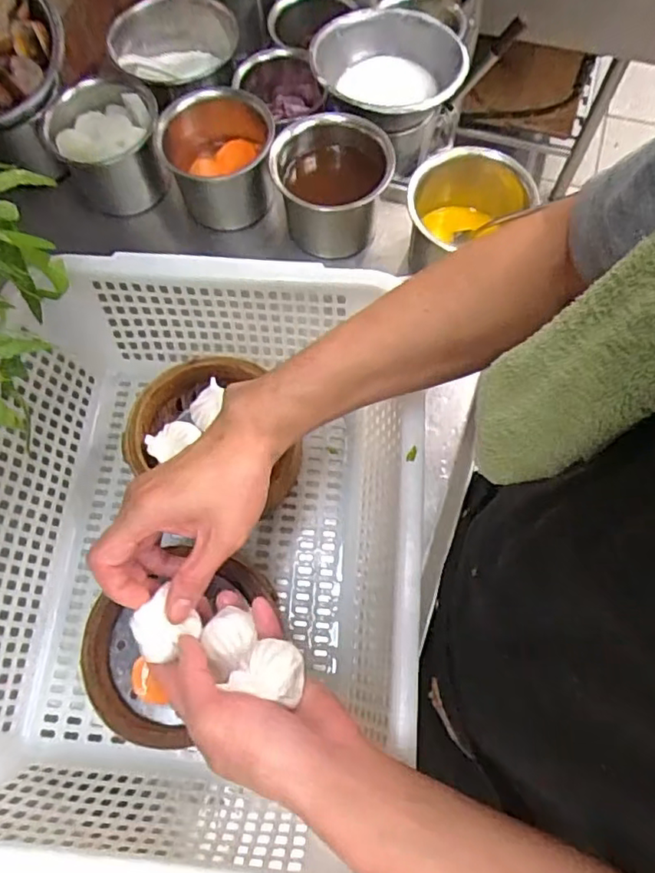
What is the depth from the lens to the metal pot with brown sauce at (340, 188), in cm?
58.5
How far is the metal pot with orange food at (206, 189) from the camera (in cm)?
60.4
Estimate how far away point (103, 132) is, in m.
0.569
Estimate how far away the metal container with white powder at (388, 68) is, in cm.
66.1
